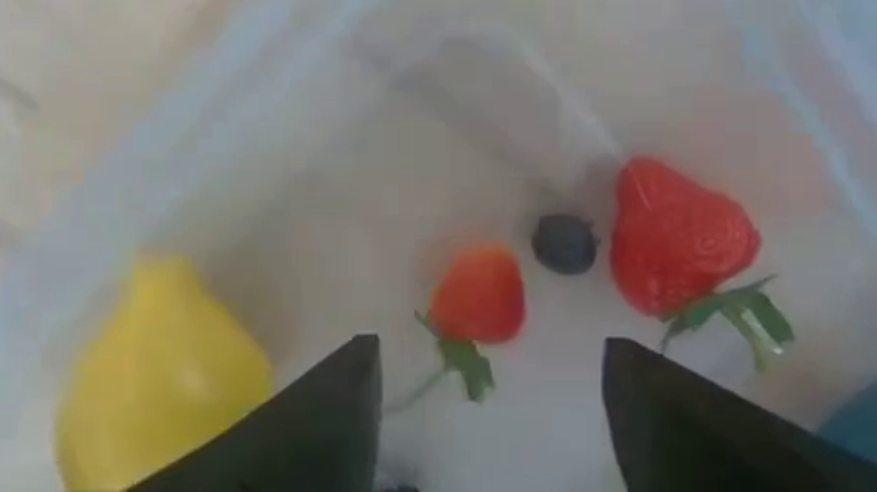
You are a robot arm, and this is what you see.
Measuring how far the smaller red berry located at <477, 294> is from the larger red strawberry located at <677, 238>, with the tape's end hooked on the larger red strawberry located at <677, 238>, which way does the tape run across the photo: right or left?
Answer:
Left
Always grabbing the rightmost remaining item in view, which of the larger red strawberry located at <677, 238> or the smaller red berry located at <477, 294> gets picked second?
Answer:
The smaller red berry
